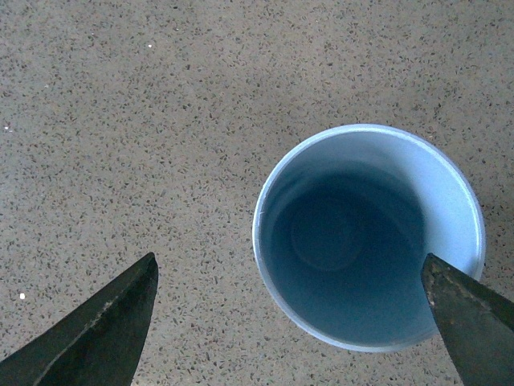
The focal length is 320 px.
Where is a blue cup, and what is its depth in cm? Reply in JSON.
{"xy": [348, 260], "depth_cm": 20.7}
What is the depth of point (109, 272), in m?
0.219
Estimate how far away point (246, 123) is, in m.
0.228
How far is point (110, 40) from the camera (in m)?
0.246
